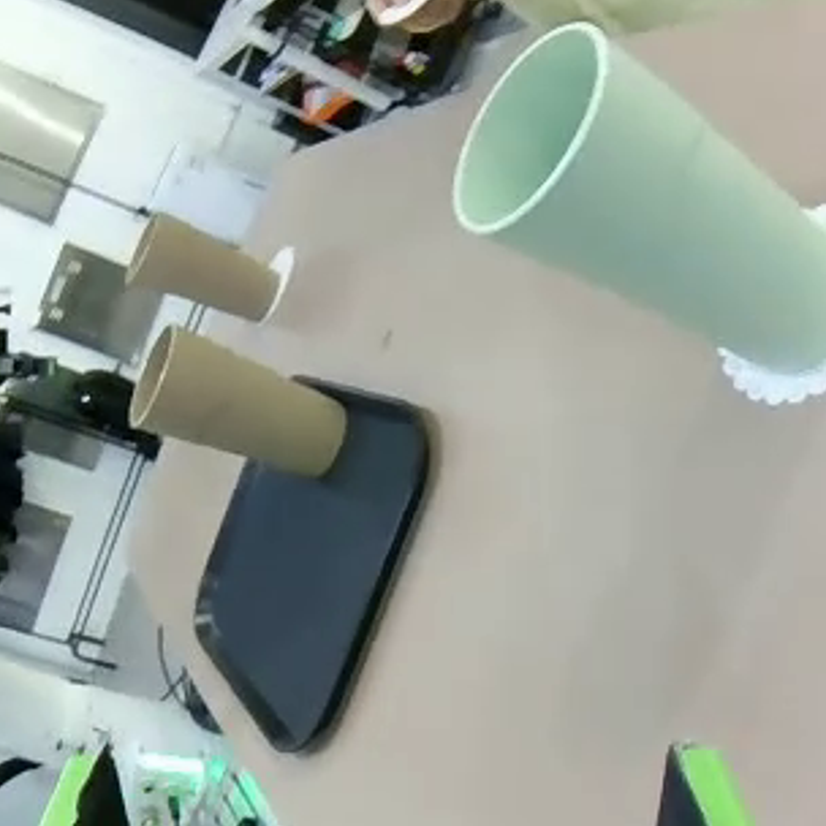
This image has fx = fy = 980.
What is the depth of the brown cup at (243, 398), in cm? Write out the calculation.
Real size ≈ 6.9 cm
Endpoints: (229, 448), (254, 362)
Size in the image = √((254 - 229)² + (448 - 362)²) = 90 px
Depth = focal length · real size / size in the image = 980 · 6.9 / 90 = 75.1 cm
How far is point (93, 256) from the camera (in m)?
4.310
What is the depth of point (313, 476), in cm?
80.2
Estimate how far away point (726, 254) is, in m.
0.335
